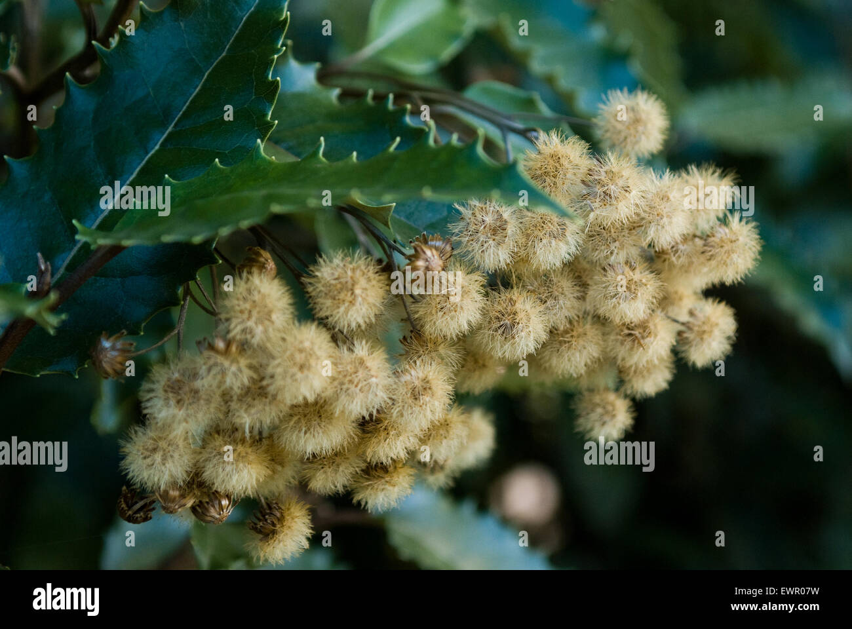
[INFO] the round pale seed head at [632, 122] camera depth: 0.176 m
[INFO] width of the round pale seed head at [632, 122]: 0.011 m
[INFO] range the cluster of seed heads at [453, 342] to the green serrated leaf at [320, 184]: 0.039 m
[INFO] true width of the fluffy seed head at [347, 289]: 0.012 m
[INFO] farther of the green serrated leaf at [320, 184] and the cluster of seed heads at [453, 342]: the cluster of seed heads
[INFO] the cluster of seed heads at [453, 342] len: 0.103 m
